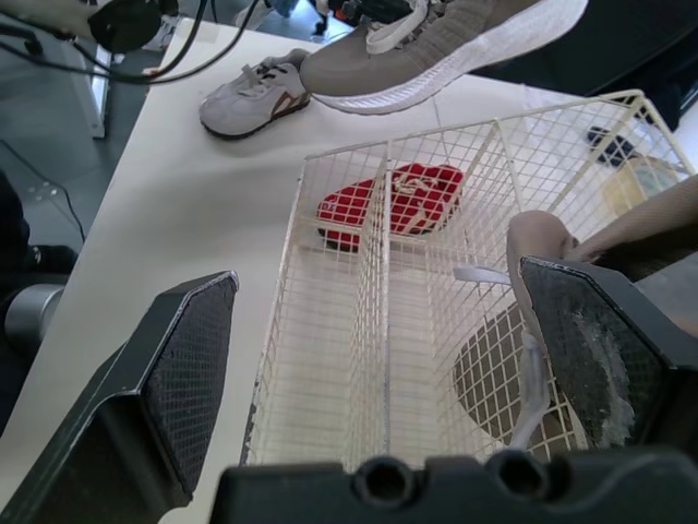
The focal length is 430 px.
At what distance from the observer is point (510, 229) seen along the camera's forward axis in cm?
19.2

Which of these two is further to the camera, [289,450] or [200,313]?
[289,450]

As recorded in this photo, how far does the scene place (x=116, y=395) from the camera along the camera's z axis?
0.06m

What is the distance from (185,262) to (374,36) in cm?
26.8

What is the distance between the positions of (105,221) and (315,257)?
0.660ft

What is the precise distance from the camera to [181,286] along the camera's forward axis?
83mm

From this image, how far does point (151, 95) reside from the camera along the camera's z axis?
50.9 centimetres

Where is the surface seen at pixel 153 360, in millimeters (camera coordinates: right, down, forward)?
(-29, 15, 63)

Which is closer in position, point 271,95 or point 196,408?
point 196,408

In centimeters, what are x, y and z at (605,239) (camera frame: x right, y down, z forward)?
(9.8, -0.8, 16.2)

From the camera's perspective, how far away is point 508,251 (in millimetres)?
190

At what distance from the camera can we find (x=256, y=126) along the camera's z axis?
489mm

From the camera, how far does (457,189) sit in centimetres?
38.4

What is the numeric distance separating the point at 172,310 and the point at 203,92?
0.53 m

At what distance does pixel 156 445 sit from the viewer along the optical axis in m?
0.06

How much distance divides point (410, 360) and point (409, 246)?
135mm

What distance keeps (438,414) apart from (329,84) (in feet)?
1.02

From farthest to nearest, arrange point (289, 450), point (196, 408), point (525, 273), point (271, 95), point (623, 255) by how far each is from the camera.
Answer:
point (271, 95), point (289, 450), point (623, 255), point (525, 273), point (196, 408)

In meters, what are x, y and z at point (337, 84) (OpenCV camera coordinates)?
(-0.011, -0.162, 0.394)

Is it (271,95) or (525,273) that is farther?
(271,95)

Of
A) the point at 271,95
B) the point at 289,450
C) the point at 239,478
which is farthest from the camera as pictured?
the point at 271,95

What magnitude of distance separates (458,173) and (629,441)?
0.34 m

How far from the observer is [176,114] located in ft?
1.64
